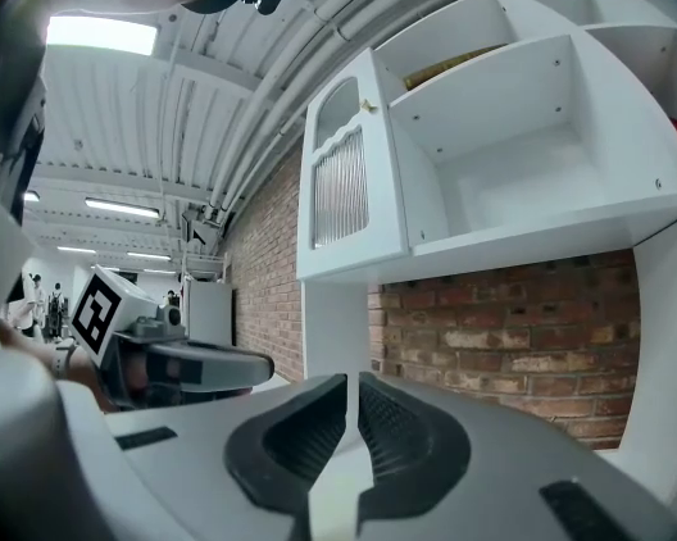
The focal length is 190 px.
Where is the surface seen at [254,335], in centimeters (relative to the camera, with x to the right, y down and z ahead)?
(-76.1, 57.1, 163.0)

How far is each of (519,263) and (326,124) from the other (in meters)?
0.728

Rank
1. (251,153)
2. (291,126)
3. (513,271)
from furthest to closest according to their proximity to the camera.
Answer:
(251,153) > (291,126) > (513,271)

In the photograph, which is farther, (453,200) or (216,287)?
(216,287)

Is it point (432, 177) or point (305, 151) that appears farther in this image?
point (305, 151)

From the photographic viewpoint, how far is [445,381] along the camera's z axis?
458 mm

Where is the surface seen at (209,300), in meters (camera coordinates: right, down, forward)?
(-1.468, 0.323, 2.001)

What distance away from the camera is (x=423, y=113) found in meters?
0.329

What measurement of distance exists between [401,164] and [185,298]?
7.938 feet

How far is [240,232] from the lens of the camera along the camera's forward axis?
2418 millimetres

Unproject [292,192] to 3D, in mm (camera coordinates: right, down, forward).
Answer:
(-327, -553, 1339)

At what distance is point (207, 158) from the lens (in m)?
1.946

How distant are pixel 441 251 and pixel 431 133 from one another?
0.338 m

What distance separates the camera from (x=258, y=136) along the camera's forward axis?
138.1 cm

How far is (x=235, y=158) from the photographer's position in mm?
1656

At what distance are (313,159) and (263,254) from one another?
1281 mm

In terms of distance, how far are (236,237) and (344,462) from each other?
2784 millimetres

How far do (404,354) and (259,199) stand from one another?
6.575 feet

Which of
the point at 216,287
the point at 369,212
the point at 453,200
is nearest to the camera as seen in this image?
the point at 369,212

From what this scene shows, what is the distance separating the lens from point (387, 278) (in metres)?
0.524

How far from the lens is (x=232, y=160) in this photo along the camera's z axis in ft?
5.286

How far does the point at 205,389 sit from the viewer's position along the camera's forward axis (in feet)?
0.398

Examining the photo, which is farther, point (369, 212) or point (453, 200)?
point (453, 200)
